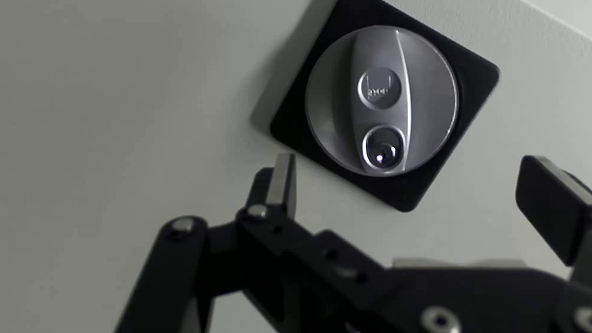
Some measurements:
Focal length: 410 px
- Edge to edge, how wide is the round knob near (382, 100) in millimetres? A rough figure will do. Digits only.
= 83
- camera to the black plate near (360, 5) distance pls
[millimetres] A rough figure will do. Digits only.
= 218
- I want to know how far the lock near (383, 150) is from the black plate near (360, 5). [millimetres] A rough figure will do. Digits only.
= 78
- The lock near (383, 150) is how far from the camera in millimetres? A rough figure will do. Digits only.
= 213
- How far is the round knob near (382, 100) from where the picture was taken in millimetres? A rough figure will do. Digits only.
= 214
